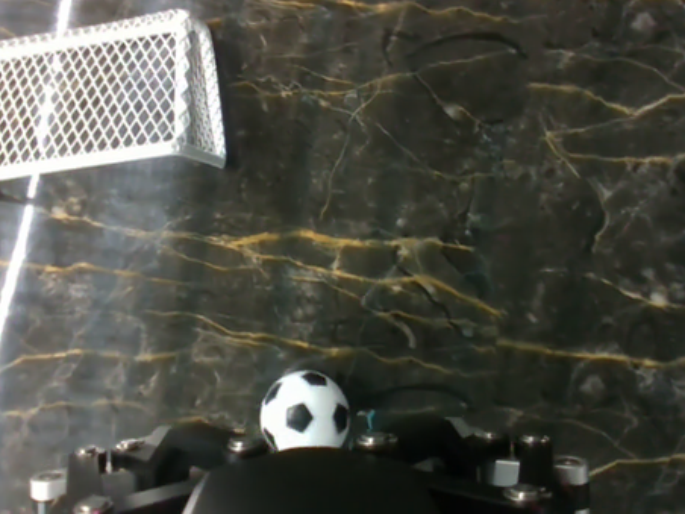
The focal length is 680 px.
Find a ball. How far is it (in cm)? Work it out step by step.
Pixel: (305, 410)
Edges: (262, 411), (348, 407)
Span in pixels = sqrt((348 - 262)**2 + (411 - 407)**2) = 86 px
Real span ~ 3.4 cm
Distance from the camera = focal length * real span / span in pixels = 680 * 3.4 / 86 = 26.9 cm
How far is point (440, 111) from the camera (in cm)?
28.7
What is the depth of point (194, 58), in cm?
27.5
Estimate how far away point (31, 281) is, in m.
0.310
